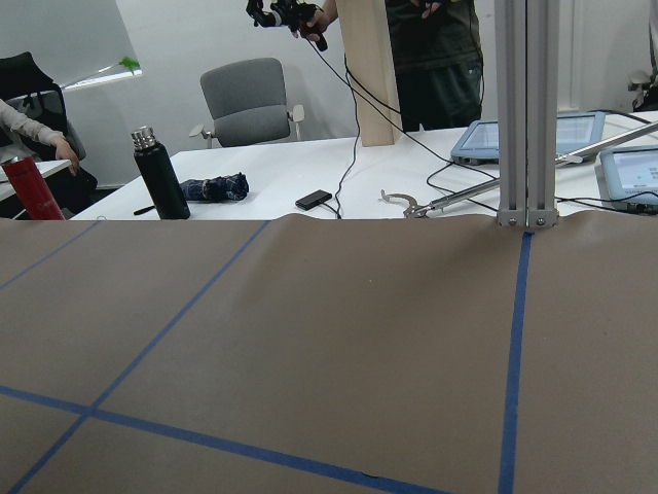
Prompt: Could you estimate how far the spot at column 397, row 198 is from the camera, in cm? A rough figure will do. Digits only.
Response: 99

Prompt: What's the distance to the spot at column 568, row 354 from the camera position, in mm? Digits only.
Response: 417

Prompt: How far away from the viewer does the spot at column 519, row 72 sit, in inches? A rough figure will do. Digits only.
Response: 20

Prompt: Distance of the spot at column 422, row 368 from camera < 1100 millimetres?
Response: yes

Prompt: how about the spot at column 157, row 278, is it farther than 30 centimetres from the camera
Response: yes

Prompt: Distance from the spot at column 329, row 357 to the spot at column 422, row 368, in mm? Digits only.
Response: 94

